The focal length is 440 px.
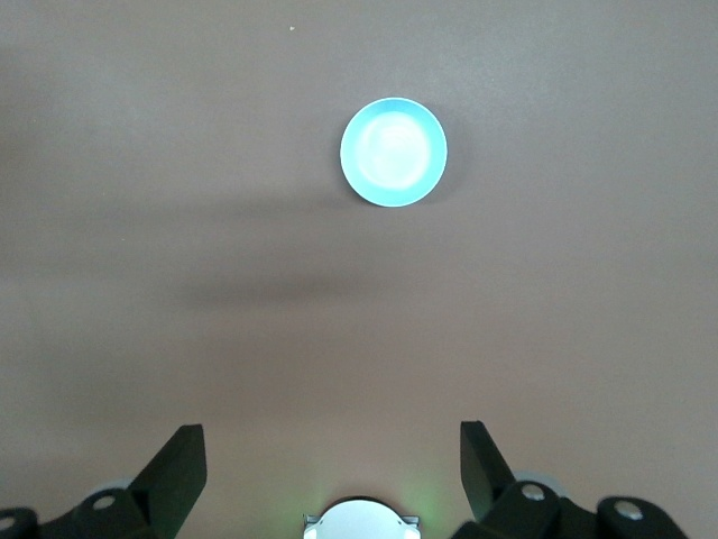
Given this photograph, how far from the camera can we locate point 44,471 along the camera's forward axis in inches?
27.94

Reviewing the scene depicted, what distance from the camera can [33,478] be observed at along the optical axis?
71.6 centimetres

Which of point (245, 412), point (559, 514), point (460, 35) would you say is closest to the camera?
point (559, 514)

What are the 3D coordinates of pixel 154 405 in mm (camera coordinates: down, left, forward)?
(207, 319, 662)

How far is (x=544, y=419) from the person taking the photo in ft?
2.077

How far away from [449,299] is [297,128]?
0.295 m

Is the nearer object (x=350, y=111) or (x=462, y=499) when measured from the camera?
(x=350, y=111)

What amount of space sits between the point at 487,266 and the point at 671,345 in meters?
0.281

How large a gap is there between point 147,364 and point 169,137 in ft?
1.085

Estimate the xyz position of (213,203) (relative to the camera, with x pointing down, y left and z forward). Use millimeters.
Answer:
(-88, 193, 565)

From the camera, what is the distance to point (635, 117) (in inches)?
19.92

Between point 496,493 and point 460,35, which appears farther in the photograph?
point 460,35

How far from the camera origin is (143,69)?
0.520 m

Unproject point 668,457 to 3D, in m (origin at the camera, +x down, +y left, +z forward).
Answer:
(0.278, -0.457, 0.641)

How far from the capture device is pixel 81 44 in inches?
20.28

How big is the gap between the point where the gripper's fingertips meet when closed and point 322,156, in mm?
428

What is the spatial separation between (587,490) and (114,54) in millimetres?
893

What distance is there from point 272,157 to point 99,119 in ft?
0.731

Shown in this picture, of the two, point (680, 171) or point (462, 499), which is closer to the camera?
point (680, 171)

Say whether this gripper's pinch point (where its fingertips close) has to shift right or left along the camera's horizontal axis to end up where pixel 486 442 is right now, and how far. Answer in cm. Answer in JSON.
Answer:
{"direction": "right", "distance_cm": 4.8}

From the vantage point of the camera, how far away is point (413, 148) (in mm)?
529

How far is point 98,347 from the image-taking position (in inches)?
25.11

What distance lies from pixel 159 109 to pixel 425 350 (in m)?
0.468

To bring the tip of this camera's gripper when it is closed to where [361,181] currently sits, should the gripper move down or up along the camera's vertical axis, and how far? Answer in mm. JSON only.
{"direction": "up", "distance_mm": 171}

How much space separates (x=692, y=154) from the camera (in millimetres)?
514

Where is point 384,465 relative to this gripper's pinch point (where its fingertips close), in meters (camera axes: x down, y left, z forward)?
(0.243, -0.046, 0.510)

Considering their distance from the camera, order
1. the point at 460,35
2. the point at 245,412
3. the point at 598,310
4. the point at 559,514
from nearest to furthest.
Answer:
1. the point at 559,514
2. the point at 460,35
3. the point at 598,310
4. the point at 245,412
